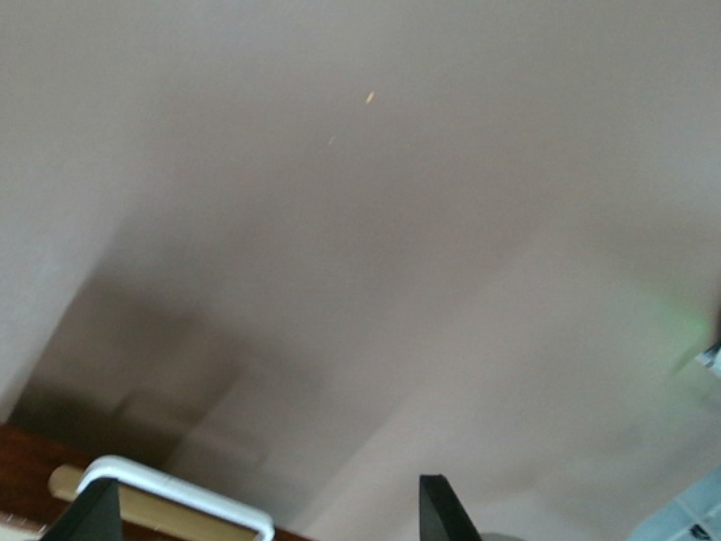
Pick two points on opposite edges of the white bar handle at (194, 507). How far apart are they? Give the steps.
Physical span ≈ 16.2 cm
Edge pixels: (86, 470), (274, 535)
Span in pixels = √((274 - 86)² + (535 - 470)²) = 199 px
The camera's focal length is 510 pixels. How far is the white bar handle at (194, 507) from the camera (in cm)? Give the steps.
Depth = focal length · physical span / span in pixels = 510 · 16.2 / 199 = 41.5 cm
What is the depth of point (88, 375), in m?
0.496
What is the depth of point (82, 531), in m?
0.124
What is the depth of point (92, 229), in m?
0.429
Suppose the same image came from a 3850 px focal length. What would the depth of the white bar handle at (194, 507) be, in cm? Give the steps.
Depth = focal length · physical span / span in pixels = 3850 · 16.2 / 199 = 313.4 cm
